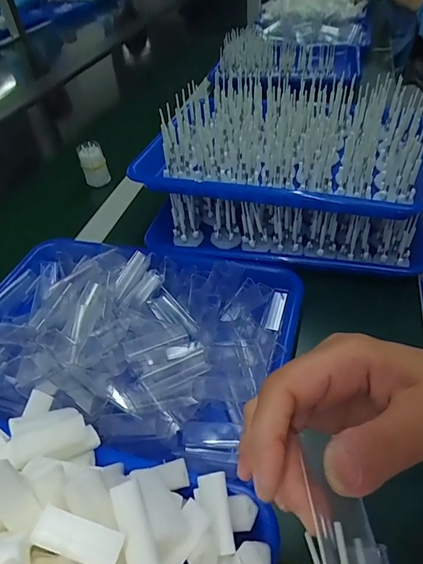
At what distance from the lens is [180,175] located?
484 millimetres

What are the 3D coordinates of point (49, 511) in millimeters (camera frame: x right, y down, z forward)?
(-84, 119, 217)

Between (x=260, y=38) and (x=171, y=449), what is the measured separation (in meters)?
1.045

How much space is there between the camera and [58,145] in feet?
6.677

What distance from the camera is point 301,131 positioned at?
52.1 cm

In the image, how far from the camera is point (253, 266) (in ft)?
1.528

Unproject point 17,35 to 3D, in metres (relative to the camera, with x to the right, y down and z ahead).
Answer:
(-0.753, -0.954, 1.620)

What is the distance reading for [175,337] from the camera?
15.24 inches

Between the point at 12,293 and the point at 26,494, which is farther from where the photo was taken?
the point at 12,293

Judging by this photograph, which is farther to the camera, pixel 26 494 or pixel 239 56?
pixel 239 56

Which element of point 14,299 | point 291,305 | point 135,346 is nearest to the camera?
point 135,346

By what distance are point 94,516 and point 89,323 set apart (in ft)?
0.635

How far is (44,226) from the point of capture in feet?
7.252

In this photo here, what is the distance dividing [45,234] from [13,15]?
3.291ft

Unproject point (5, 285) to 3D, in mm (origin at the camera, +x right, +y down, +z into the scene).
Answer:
(-234, 4, 473)

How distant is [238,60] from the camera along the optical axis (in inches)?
38.40

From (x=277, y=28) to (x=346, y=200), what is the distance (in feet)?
3.009

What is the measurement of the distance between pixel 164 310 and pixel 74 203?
1834 mm

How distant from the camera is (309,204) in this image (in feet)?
1.406

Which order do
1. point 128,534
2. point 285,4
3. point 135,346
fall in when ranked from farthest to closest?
point 285,4
point 135,346
point 128,534

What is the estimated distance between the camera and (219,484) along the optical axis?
0.881 feet

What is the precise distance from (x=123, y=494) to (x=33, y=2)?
2362mm

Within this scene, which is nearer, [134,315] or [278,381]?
[278,381]
